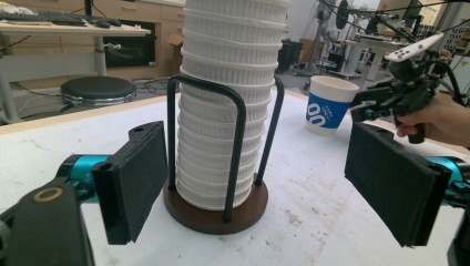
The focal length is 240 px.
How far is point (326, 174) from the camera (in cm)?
32.0
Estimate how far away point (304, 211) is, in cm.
25.1
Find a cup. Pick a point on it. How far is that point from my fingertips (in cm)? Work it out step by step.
Where the fingertips would meet: at (255, 148), depth ≈ 11.4 cm
Cup: at (334, 91), depth ≈ 39.2 cm
Ahead = object depth − fingertip depth = 39.2 − 11.4 = 27.8 cm
Right of the fingertips ≈ 15.2 cm
Down from the fingertips ≈ -7.5 cm
Straight-line distance = √(ahead² + right² + down²) = √(27.8² + 15.2² + (-7.5)²) = 32.6 cm
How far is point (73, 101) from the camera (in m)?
1.01
